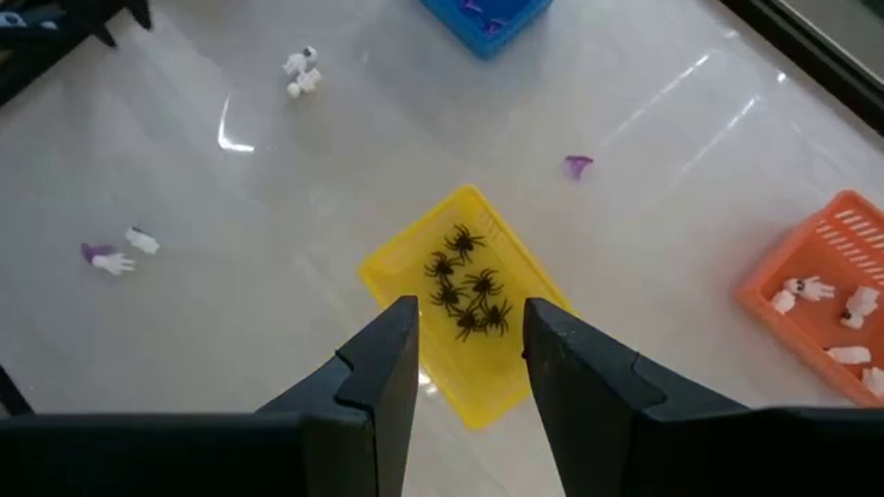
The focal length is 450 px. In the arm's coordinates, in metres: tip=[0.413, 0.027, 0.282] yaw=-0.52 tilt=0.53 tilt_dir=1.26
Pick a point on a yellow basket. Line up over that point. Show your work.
Yellow basket: pixel (463, 332)
Where the gripper would land: (490, 320)
Gap right in the picture ≈ -0.023 m
Gap up in the picture ≈ -0.010 m
Picture right, in the arm's axes = (cos(yaw), sin(yaw)) = (cos(-0.52), sin(-0.52)) = (0.868, -0.497)
Picture up, in the arm's axes = (-sin(yaw), cos(yaw)) = (0.497, 0.868)
Move = gap right × picture right + gap up × picture up = -0.023 × (0.868, -0.497) + (-0.010) × (0.497, 0.868) = (-0.025, 0.003) m
Goal = tip + move = (0.413, 0.027) + (-0.025, 0.003) = (0.388, 0.030) m
Distance to move = √((-0.025)² + 0.003²) = 0.025 m
Lined up before moving (within 0.02 m)? 0.025 ≥ 0.02, so no
